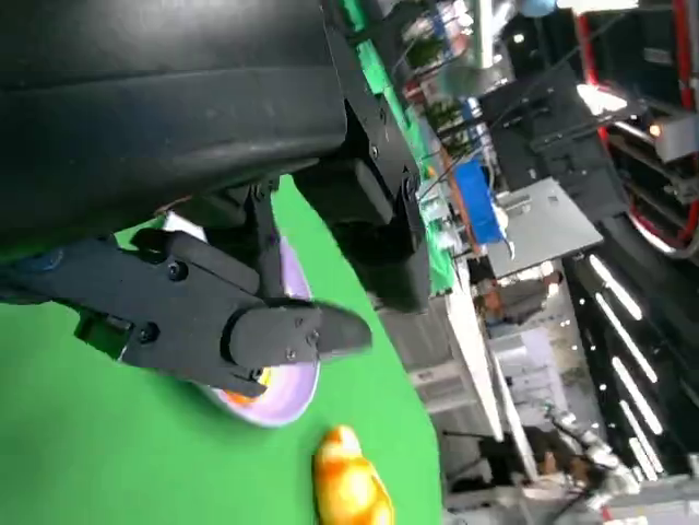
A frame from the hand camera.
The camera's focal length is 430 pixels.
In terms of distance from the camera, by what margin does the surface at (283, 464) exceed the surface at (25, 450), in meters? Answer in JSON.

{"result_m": 0.18}

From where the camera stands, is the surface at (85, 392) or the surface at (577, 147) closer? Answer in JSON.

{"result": "surface at (85, 392)"}

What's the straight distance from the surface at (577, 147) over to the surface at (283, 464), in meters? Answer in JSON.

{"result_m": 2.68}

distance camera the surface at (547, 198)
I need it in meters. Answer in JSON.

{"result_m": 1.84}

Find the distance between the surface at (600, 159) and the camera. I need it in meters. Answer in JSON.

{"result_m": 2.45}

